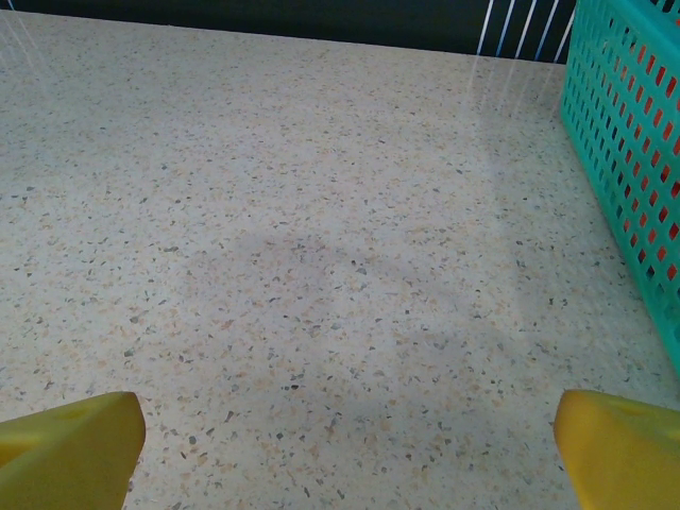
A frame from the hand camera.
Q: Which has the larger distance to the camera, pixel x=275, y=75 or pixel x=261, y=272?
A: pixel x=275, y=75
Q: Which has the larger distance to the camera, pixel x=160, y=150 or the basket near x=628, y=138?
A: pixel x=160, y=150
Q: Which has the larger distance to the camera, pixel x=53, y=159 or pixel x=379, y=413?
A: pixel x=53, y=159
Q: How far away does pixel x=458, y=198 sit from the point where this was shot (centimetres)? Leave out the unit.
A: 25.2
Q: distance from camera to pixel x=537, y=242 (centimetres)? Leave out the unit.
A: 22.9
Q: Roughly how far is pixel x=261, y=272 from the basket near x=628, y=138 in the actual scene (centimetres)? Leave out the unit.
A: 19.4
